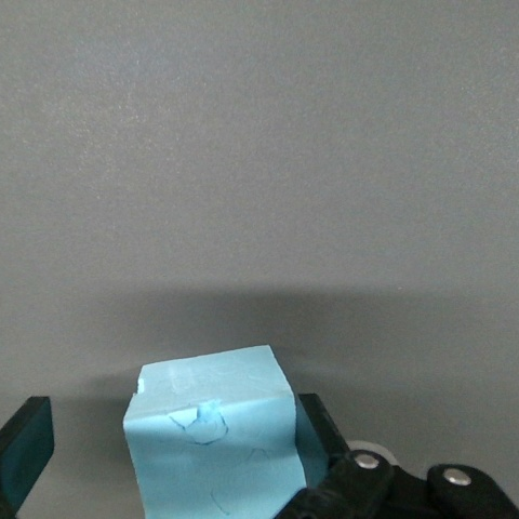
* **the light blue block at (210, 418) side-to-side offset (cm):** 1.3 to the right
